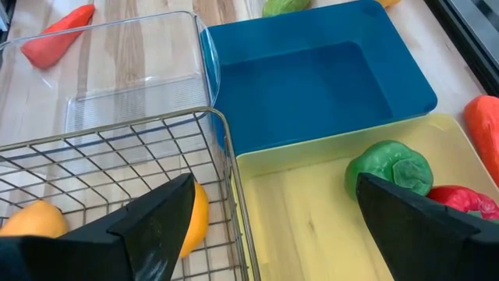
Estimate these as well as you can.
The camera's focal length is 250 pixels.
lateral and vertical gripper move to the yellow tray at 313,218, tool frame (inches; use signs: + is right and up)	(+2.5, -5.3)
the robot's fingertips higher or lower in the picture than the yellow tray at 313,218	higher
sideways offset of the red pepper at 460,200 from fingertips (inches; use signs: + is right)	+7.1
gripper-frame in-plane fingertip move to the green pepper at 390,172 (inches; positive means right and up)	(+4.9, -2.3)
